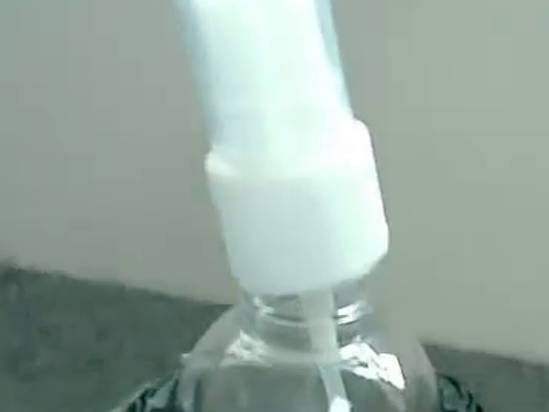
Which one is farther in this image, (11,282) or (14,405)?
(11,282)

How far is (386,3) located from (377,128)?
52 mm

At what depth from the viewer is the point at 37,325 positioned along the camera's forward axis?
354 millimetres

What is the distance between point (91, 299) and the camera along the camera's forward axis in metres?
0.37

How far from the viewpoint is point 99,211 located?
364 mm

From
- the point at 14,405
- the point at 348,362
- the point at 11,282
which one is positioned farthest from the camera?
the point at 11,282

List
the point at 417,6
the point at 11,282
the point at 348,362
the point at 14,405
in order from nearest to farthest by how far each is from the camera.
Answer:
the point at 348,362
the point at 417,6
the point at 14,405
the point at 11,282

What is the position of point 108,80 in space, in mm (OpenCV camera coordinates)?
(-75, -56, 327)

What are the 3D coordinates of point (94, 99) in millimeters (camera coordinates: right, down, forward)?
(-82, -49, 333)

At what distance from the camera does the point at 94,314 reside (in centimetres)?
36.1

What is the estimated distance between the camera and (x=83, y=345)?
34.1cm

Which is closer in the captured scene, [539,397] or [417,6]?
[417,6]

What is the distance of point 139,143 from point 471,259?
166 millimetres

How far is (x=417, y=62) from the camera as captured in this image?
0.28m

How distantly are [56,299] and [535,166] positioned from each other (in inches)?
9.77

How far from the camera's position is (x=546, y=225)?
30.1 centimetres

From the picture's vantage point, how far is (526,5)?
262mm

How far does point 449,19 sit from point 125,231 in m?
0.19

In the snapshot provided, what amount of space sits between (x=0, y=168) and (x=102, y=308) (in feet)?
0.28

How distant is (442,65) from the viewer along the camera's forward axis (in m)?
0.28

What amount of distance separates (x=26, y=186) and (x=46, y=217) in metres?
0.02

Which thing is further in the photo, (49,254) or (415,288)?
(49,254)

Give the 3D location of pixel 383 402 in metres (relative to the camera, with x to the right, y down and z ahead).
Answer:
(0.016, 0.029, 0.100)
